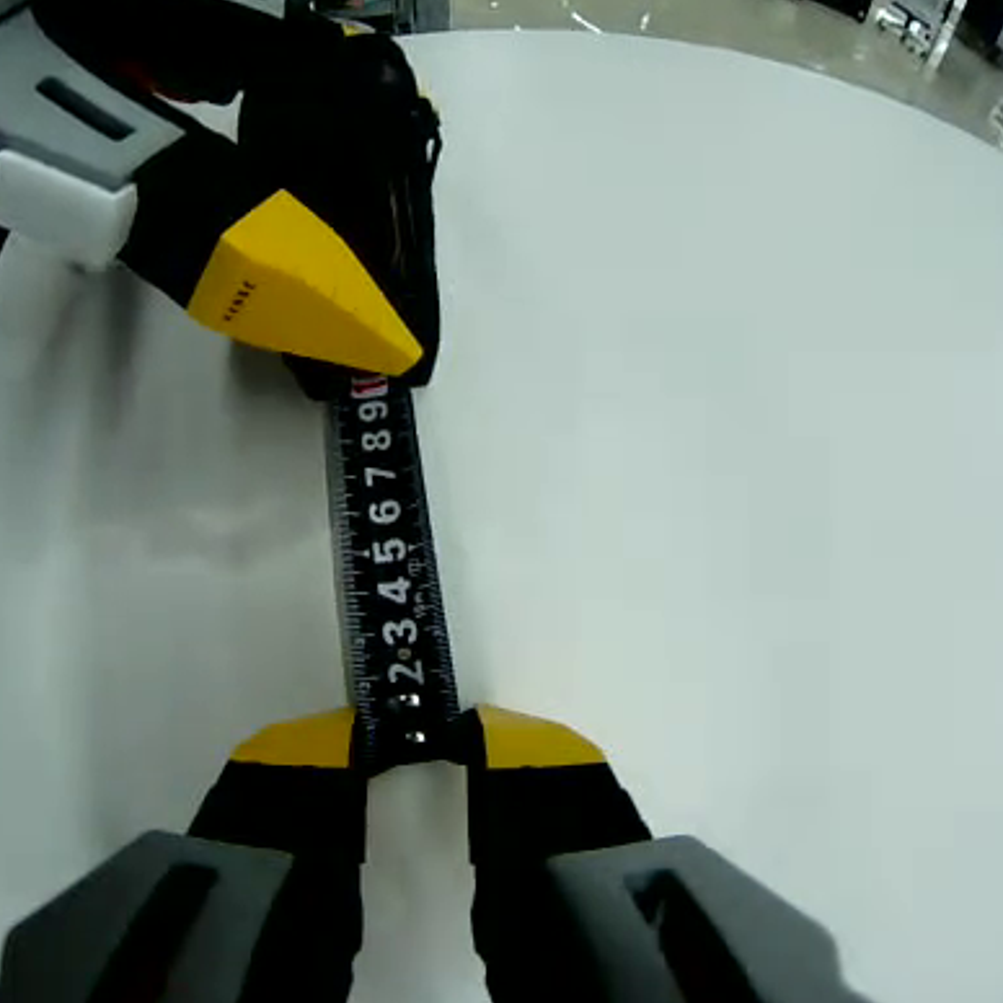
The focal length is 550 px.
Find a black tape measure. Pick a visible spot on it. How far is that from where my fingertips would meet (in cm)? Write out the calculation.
Where the fingertips would meet: pixel (438, 705), depth ≈ 12.5 cm
Black tape measure: pixel (396, 639), depth ≈ 11.7 cm
Forward = object depth - fingertip depth = 11.7 - 12.5 = -0.8 cm
Right of the fingertips ≈ -1.0 cm
Down from the fingertips ≈ -2.1 cm
Distance = √(forward² + right² + down²) = √((-0.8)² + (-1.0)² + (-2.1)²) = 2.5 cm
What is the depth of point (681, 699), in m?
0.12
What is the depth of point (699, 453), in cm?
15.1
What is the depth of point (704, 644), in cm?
12.9
